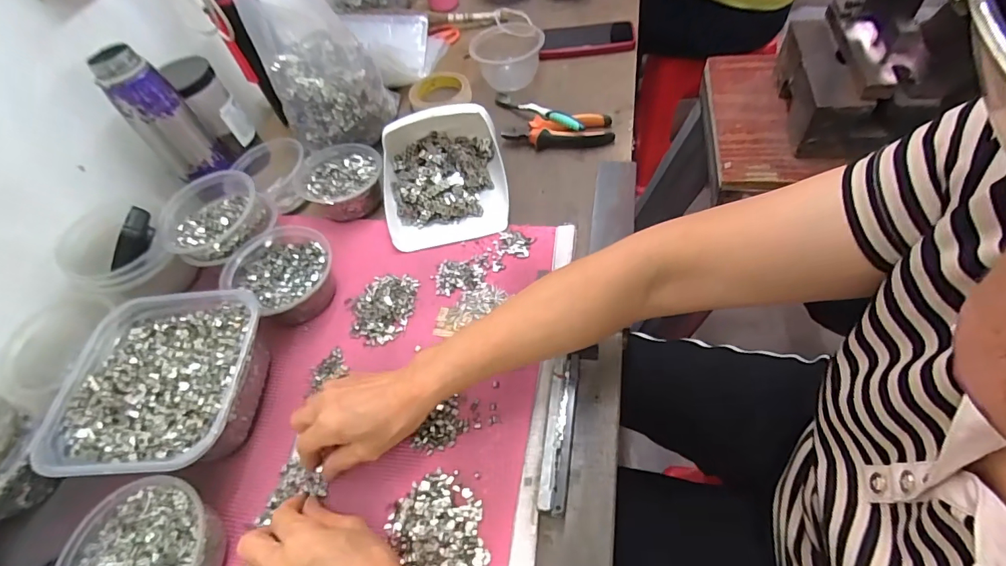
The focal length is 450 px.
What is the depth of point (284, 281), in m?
0.487
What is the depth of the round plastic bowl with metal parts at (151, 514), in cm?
36.4
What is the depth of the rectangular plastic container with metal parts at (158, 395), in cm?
43.7
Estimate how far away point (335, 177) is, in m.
0.583
